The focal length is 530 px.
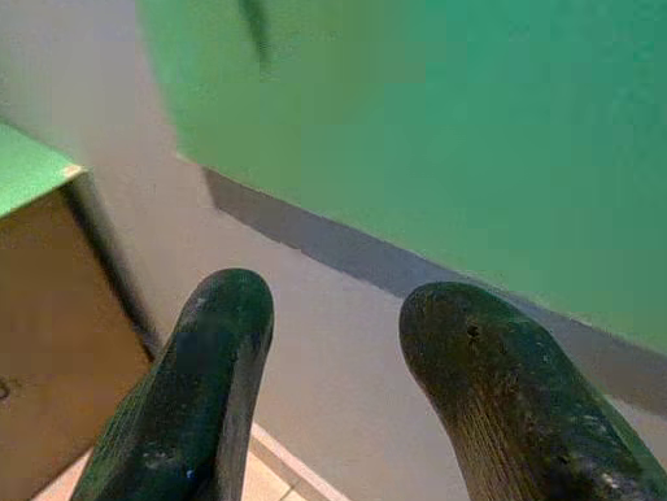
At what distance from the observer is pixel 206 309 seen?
82 millimetres

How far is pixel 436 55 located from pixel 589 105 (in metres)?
0.06

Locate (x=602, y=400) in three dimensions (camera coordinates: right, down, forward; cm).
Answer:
(3.3, 1.9, 6.6)

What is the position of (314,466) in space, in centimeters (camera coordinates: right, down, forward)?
(-2.7, 29.7, 71.2)

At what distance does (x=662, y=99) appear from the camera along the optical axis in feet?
0.57

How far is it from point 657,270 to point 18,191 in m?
0.70

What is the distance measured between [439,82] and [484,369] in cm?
17.4

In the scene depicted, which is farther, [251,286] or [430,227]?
[430,227]

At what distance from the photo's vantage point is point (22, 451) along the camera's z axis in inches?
31.93

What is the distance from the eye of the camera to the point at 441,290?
94 millimetres

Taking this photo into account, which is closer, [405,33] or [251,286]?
[251,286]

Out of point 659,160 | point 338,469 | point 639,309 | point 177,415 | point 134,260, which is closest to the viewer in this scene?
point 177,415

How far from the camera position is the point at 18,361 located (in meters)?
0.75

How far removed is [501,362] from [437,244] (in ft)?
0.68

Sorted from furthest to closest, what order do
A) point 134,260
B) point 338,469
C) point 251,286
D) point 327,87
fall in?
point 134,260 > point 338,469 > point 327,87 > point 251,286

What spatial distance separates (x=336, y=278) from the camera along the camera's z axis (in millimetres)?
382

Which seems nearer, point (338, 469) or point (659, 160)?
point (659, 160)

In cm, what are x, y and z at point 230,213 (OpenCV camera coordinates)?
(-8.9, -3.1, 44.6)

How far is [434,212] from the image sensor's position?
26.5 cm

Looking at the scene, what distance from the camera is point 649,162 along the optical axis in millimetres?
185

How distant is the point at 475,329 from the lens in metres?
0.08

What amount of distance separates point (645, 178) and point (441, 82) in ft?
0.28

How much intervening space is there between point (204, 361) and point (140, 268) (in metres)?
0.75
